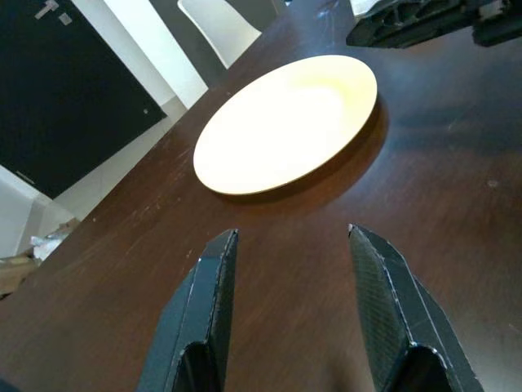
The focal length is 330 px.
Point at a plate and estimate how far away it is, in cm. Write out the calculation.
Location: (285, 122)
Edges: (199, 179), (370, 70)
Size in pixels = √((370 − 199)² + (179 − 70)²) = 203 px
Actual size ≈ 20.8 cm
Distance = focal length × actual size / size in pixels = 330 × 20.8 / 203 = 33.8 cm
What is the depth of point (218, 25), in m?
1.044
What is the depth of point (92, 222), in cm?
44.7
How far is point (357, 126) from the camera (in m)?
0.288
